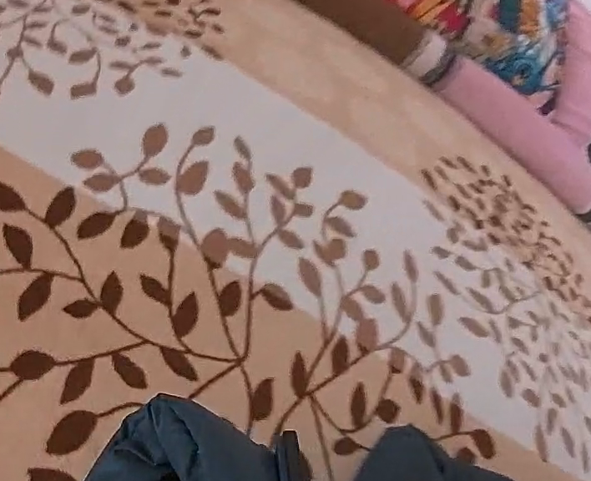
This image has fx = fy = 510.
sensor-to-spot at pixel (362,296) distance = 36 cm.
the spot at pixel (64,469) depth from viewpoint = 19 cm.
farther from viewpoint the spot at pixel (527,239) vs the spot at pixel (305,335) = The spot at pixel (527,239).
